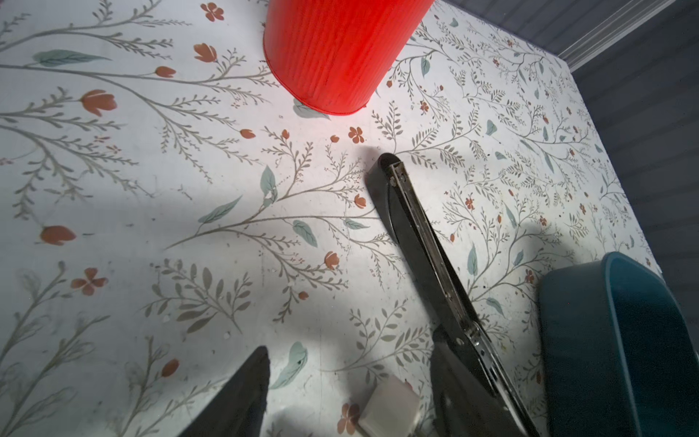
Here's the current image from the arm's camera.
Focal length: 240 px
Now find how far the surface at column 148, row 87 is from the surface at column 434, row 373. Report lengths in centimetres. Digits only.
21.8
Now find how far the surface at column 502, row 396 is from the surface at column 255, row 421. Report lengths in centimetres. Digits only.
18.1
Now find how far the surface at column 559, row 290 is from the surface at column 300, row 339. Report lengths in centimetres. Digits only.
26.5
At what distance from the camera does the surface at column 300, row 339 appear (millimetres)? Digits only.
156
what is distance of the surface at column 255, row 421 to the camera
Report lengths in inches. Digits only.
3.2
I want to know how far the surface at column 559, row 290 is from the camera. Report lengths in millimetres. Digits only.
253
